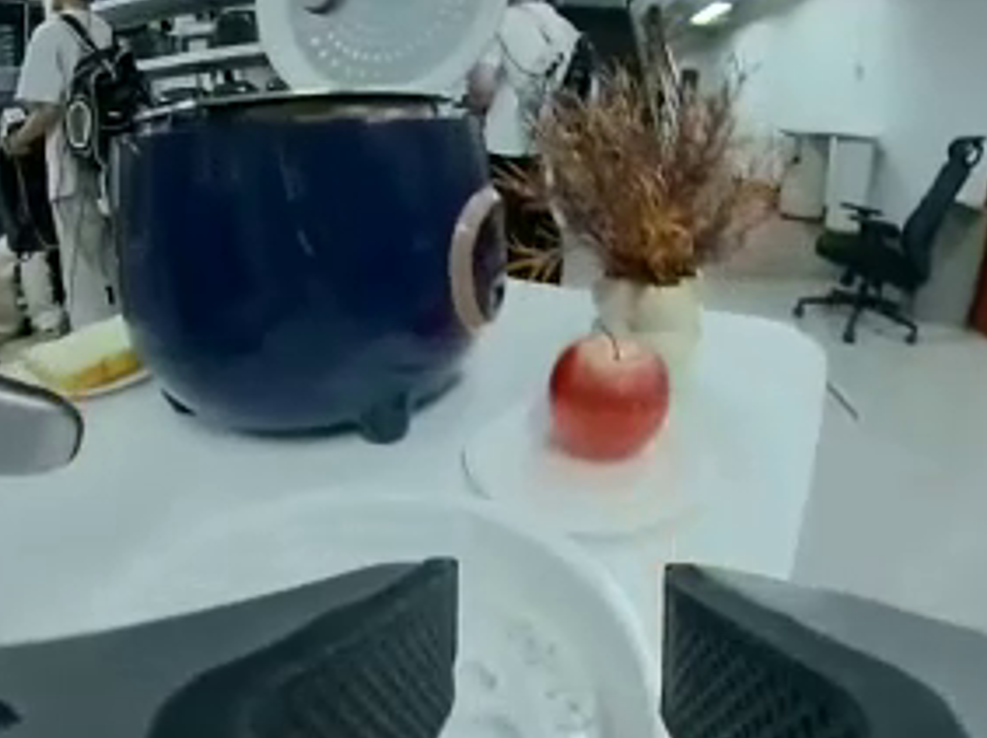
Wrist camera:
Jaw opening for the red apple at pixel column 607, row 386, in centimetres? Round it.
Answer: 7 centimetres
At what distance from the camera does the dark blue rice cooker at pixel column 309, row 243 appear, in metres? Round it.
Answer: 0.27 metres
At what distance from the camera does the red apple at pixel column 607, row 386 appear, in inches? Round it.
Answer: 12 inches
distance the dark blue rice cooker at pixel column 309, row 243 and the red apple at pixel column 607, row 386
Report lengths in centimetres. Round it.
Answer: 19 centimetres
